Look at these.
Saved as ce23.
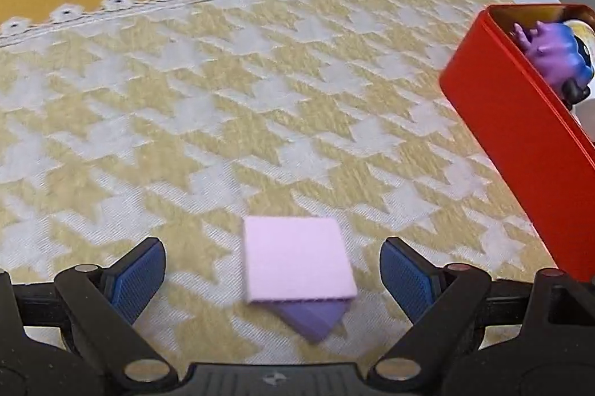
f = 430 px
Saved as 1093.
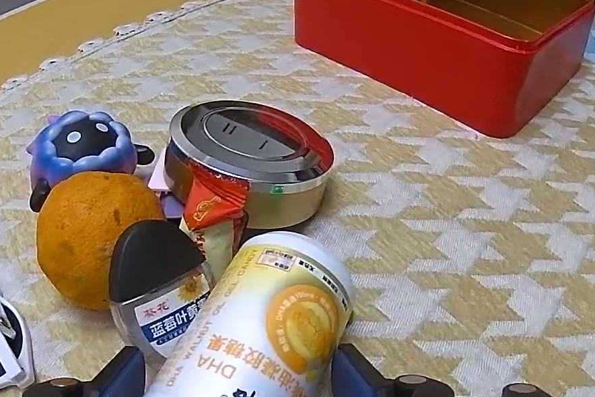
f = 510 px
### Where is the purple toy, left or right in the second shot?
left

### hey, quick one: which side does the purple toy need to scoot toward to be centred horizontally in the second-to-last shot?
left

